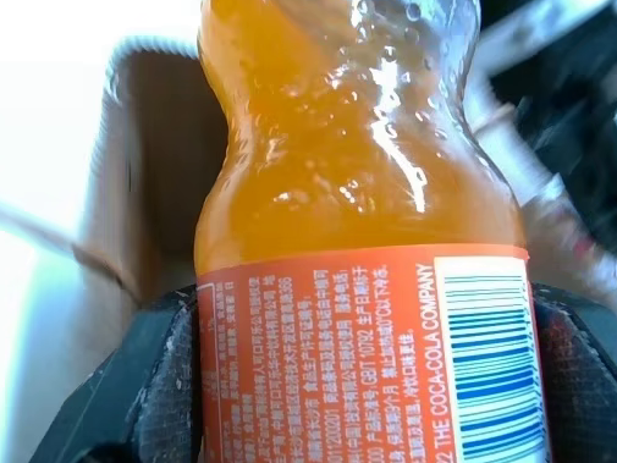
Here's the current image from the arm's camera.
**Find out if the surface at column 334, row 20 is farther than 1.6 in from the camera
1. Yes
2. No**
1

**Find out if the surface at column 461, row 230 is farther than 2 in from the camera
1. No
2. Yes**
2

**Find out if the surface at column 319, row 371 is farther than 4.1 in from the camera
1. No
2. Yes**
1

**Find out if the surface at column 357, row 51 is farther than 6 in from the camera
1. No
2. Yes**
1

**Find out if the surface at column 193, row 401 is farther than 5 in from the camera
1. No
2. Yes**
1

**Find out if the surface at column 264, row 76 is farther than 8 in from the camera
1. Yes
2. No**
2

